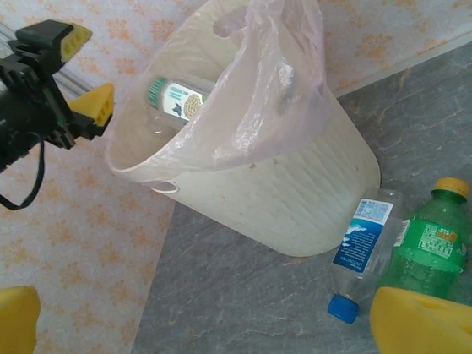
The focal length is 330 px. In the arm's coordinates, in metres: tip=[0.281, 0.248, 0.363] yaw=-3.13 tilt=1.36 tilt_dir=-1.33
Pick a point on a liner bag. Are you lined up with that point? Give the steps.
Liner bag: pixel (278, 63)
Spot straight below the gripper: below the picture
Error right in the picture ≈ 0.020 m
Error up in the picture ≈ 0.218 m
Picture right, in the arm's axes = (cos(yaw), sin(yaw)) = (cos(-3.13), sin(-3.13)) = (-1.000, -0.012)
Picture up, in the arm's axes = (-sin(yaw), cos(yaw)) = (0.012, -1.000)
Move = error right × picture right + error up × picture up = 0.020 × (-1.000, -0.012) + 0.218 × (0.012, -1.000) = (-0.017, -0.218) m
New position = tip + move = (0.281, 0.248) + (-0.017, -0.218) = (0.264, 0.030) m
Length of the move = √((-0.017)² + (-0.218)²) = 0.219 m
Lined up (within 0.02 m)? 0.219 ≥ 0.02, so no
